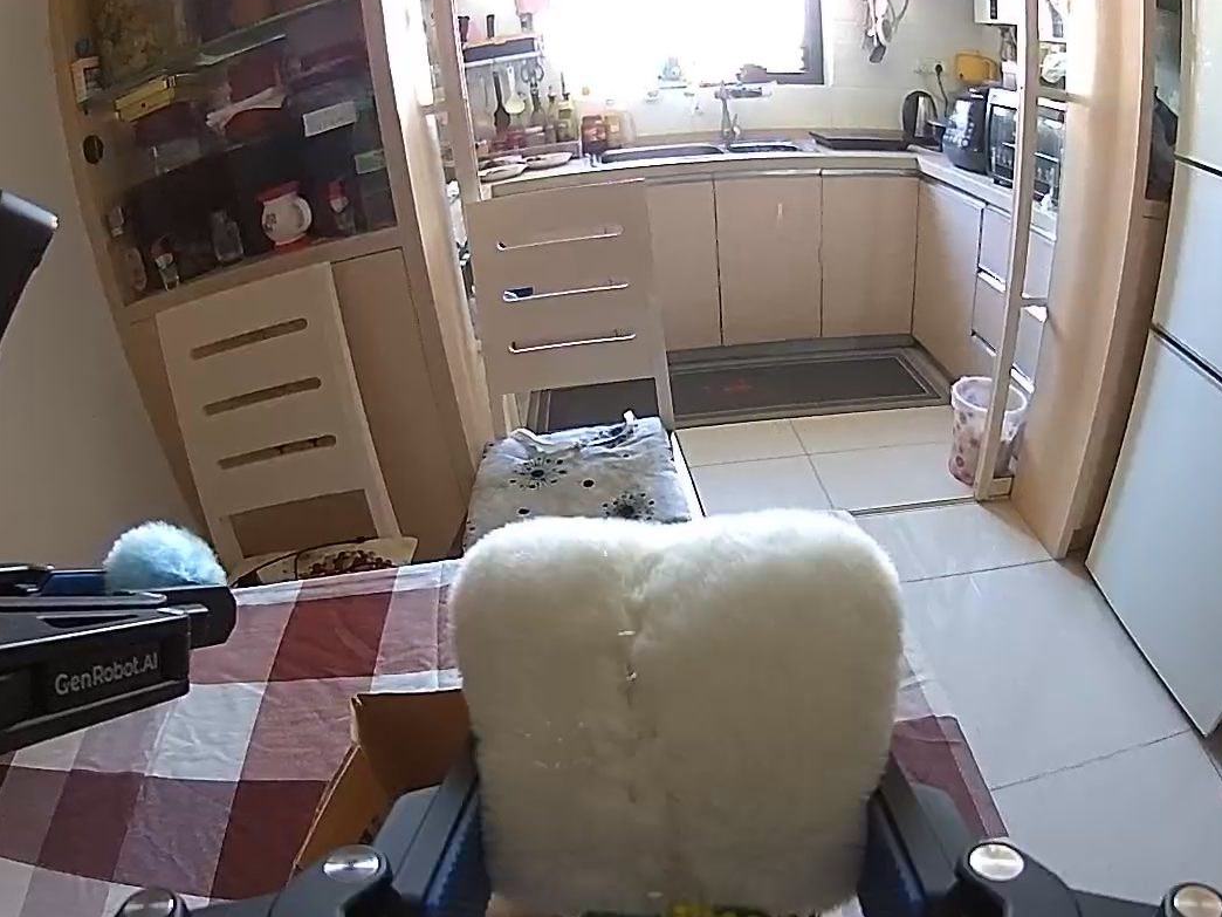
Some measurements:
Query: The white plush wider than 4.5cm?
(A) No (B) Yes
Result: B
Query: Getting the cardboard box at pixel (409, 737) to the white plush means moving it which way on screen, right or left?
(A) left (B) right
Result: B
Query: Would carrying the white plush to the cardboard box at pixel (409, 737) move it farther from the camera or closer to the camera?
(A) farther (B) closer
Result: A
